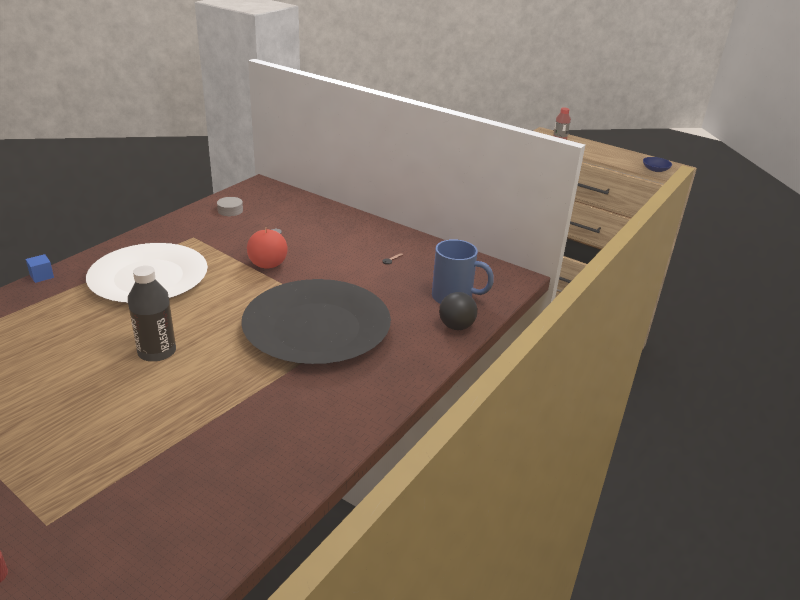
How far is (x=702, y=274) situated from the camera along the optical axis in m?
3.349

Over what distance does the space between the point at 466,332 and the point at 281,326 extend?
31.0 cm

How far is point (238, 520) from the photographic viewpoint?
2.875ft

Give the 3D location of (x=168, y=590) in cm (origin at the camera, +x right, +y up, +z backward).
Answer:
(-25.2, -31.6, -79.3)

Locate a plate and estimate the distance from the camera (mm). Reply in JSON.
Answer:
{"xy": [316, 321], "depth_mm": 1225}

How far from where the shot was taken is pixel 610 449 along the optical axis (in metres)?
1.477

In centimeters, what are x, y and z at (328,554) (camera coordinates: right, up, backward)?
(-5.1, -18.2, -52.1)

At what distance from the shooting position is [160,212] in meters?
3.599

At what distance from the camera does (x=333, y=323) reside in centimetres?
122.3

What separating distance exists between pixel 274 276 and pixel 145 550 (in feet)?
2.011

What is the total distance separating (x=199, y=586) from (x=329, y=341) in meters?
0.466

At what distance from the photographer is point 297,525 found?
2.870 ft

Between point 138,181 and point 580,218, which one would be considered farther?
point 138,181

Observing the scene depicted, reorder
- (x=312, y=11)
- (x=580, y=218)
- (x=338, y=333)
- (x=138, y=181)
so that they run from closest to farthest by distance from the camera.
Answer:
(x=338, y=333) < (x=580, y=218) < (x=138, y=181) < (x=312, y=11)

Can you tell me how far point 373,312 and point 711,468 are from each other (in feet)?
5.171

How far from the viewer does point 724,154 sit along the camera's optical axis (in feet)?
15.289

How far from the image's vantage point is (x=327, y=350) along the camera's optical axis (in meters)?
1.160

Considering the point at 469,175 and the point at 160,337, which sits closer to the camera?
the point at 160,337

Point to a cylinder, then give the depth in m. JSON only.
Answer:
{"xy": [230, 206], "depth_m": 1.534}
